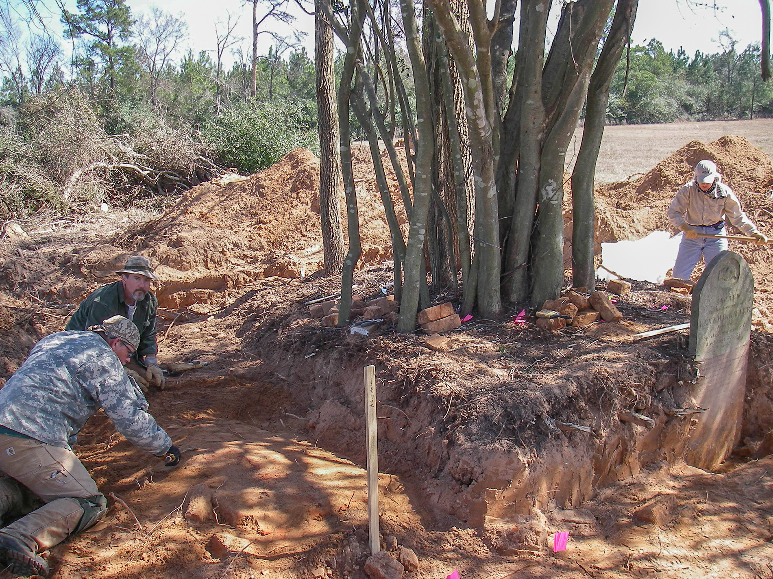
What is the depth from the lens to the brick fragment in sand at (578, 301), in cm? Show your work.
Edge pixels: (569, 291), (589, 308)
Physical size across the line of sight ≈ 24.2 cm
Size in pixels = √((589 − 569)² + (308 − 291)²) = 26 px
Focal length ≈ 550 px
Depth = focal length × physical size ÷ size in pixels = 550 × 24.2 ÷ 26 = 511.9 cm
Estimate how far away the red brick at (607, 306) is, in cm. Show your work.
Edge pixels: (593, 292), (617, 321)
Physical size across the line of sight ≈ 33.9 cm
Size in pixels = √((617 − 593)² + (321 − 292)²) = 38 px
Depth = focal length × physical size ÷ size in pixels = 550 × 33.9 ÷ 38 = 490.7 cm
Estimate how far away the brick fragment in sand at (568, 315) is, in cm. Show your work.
Edge pixels: (568, 302), (568, 325)
Physical size across the line of sight ≈ 20.6 cm
Size in pixels = 325 − 302 = 23 px
Depth = focal length × physical size ÷ size in pixels = 550 × 20.6 ÷ 23 = 492.6 cm
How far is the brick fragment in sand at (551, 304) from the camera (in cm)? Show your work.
Edge pixels: (543, 303), (562, 306)
Physical size across the line of sight ≈ 17.3 cm
Size in pixels = √((562 − 543)² + (306 − 303)²) = 19 px
Depth = focal length × physical size ÷ size in pixels = 550 × 17.3 ÷ 19 = 500.8 cm
